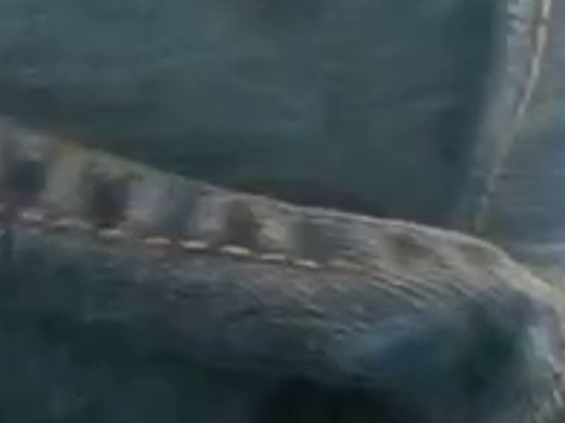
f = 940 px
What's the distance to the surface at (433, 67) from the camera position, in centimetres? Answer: Around 12.0 cm
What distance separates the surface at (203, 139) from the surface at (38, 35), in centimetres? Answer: Around 2.1 cm
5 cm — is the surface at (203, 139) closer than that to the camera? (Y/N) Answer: N
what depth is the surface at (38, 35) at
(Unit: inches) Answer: Around 3.9 in
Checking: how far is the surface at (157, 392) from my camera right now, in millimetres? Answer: Around 103 mm
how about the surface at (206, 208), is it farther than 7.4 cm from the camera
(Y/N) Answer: Y
